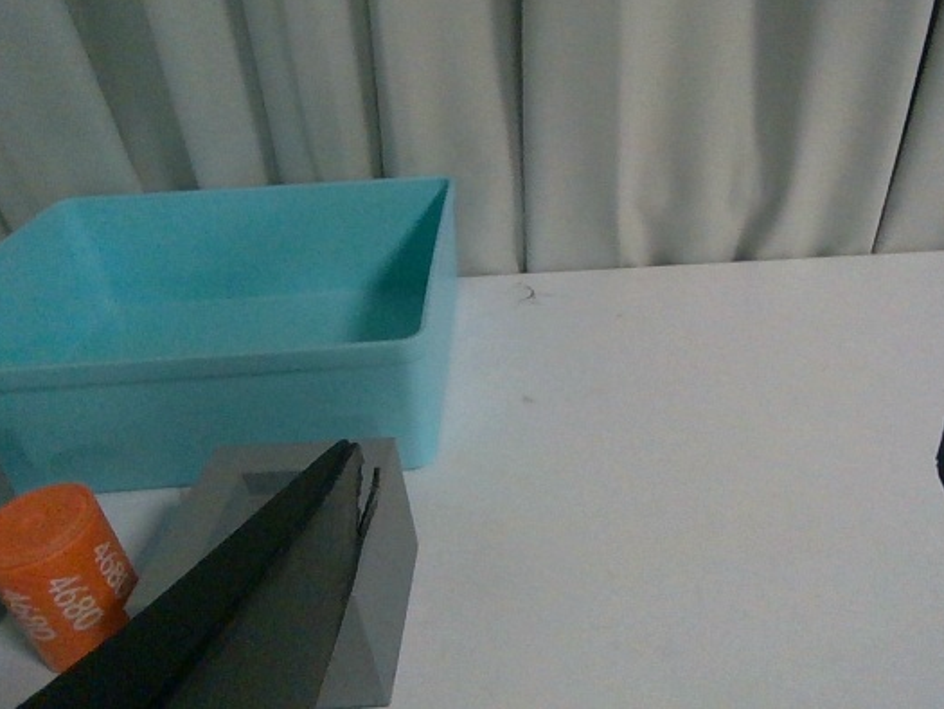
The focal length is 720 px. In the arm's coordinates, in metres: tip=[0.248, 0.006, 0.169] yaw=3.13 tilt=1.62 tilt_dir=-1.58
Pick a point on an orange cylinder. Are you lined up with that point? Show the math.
Orange cylinder: pixel (62, 574)
Spot straight below the gripper: below the image
Gap right in the image ~ -0.231 m
Gap up in the image ~ 0.133 m
Image right, in the arm's axes = (cos(yaw), sin(yaw)) = (cos(3.13), sin(3.13)) = (-1.000, 0.012)
Image up, in the arm's axes = (-sin(yaw), cos(yaw)) = (-0.012, -1.000)
Move = gap right * image right + gap up * image up = -0.231 * (-1.000, 0.012) + 0.133 * (-0.012, -1.000) = (0.229, -0.136) m
Target = tip + move = (0.248, 0.006) + (0.229, -0.136) = (0.477, -0.130) m
Length of the move = sqrt(0.229**2 + (-0.136)**2) = 0.266 m
Lined up (within 0.02 m)? 0.266 >= 0.02, so no
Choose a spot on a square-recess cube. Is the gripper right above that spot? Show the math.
Square-recess cube: pixel (376, 567)
Spot straight below the gripper: below the image
Gap right in the image ~ -0.102 m
Gap up in the image ~ 0.152 m
Image right, in the arm's axes = (cos(yaw), sin(yaw)) = (cos(3.13), sin(3.13)) = (-1.000, 0.012)
Image up, in the arm's axes = (-sin(yaw), cos(yaw)) = (-0.012, -1.000)
Move = gap right * image right + gap up * image up = -0.102 * (-1.000, 0.012) + 0.152 * (-0.012, -1.000) = (0.100, -0.153) m
Target = tip + move = (0.248, 0.006) + (0.100, -0.153) = (0.348, -0.147) m
Length of the move = sqrt(0.100**2 + (-0.153)**2) = 0.183 m
Lined up (within 0.02 m)? 0.183 >= 0.02, so no
